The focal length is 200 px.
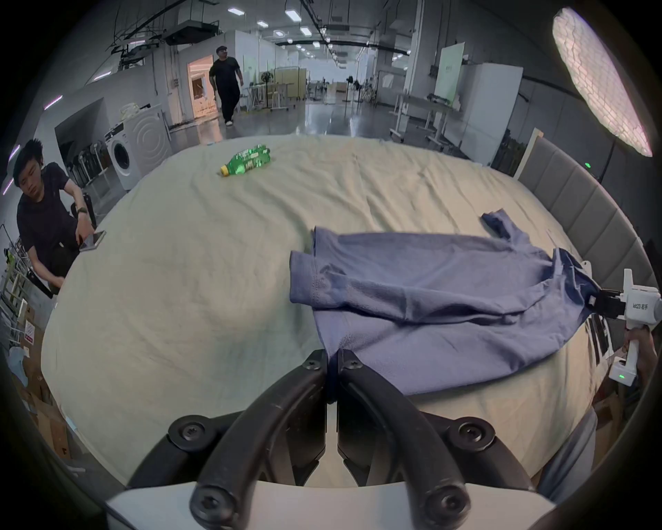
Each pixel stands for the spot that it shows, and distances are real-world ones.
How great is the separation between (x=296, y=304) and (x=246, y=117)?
5110 millimetres

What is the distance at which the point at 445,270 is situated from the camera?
0.921 ft

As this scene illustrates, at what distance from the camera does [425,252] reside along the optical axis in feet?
1.010

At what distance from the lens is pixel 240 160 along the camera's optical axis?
1.564 ft

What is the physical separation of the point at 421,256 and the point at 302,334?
8.65 inches

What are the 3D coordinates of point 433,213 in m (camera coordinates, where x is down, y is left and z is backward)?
(-0.122, -0.236, -0.404)

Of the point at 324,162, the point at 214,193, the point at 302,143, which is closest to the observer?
the point at 214,193

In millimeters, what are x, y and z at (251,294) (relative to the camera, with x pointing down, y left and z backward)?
(40, 111, -256)

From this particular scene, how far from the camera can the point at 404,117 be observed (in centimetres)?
265.0

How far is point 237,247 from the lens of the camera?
30.6 cm

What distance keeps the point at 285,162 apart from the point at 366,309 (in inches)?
20.41

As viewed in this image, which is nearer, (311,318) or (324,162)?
(311,318)

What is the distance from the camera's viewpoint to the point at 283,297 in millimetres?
256

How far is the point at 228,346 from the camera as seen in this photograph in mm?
209

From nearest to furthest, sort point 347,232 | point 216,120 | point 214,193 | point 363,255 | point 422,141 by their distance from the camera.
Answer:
point 363,255 < point 347,232 < point 214,193 < point 422,141 < point 216,120

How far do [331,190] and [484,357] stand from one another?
1.396ft

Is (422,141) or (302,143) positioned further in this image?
(422,141)

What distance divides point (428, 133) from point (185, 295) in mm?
4616

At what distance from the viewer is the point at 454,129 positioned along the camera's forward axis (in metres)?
2.593

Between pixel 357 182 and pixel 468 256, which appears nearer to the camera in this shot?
pixel 468 256

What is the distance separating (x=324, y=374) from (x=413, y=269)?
23.9cm

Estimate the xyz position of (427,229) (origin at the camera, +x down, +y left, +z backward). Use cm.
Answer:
(-7.3, -19.3, -36.2)

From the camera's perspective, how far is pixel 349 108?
408.1cm
